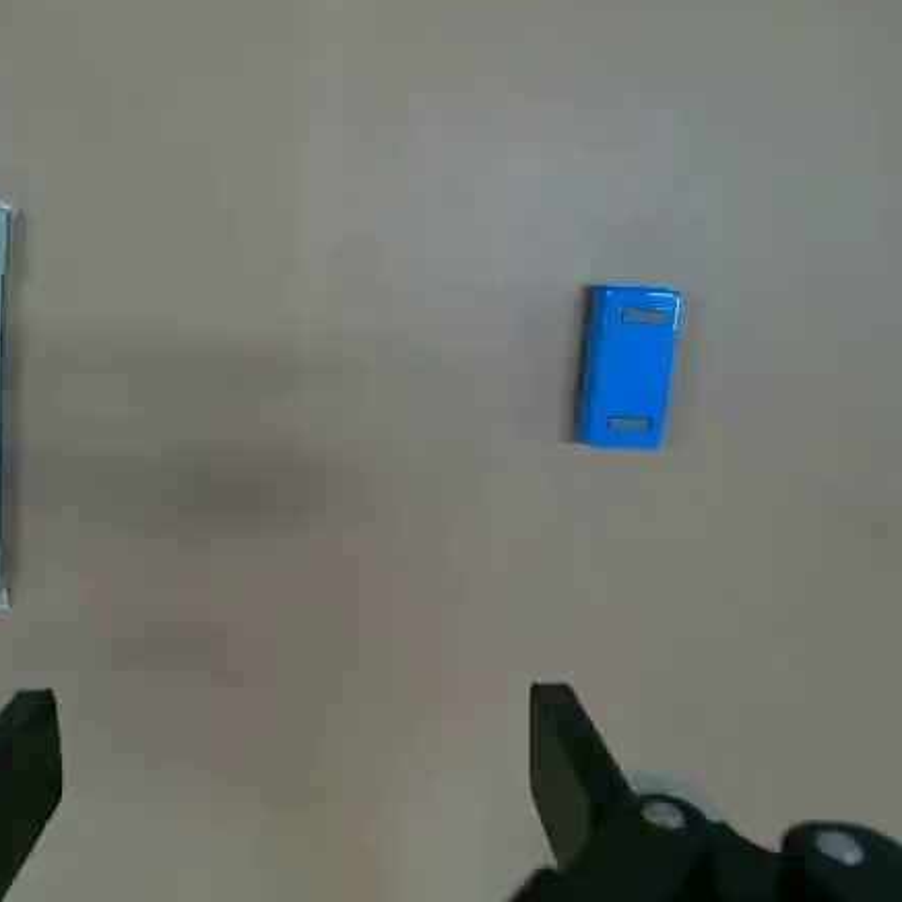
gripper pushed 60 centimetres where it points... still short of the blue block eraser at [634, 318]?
no
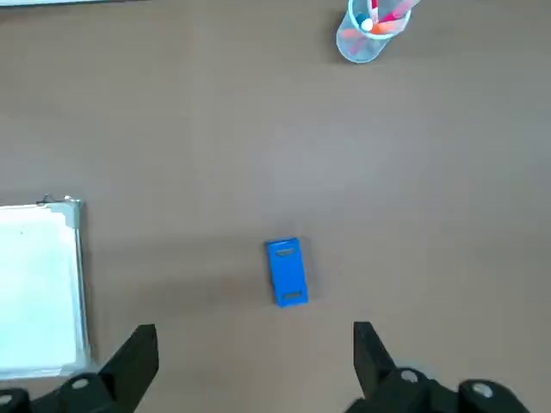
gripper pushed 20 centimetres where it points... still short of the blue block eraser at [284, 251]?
yes
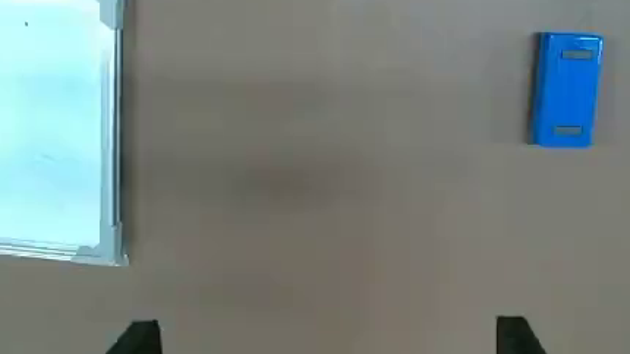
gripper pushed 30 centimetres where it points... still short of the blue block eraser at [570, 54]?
yes
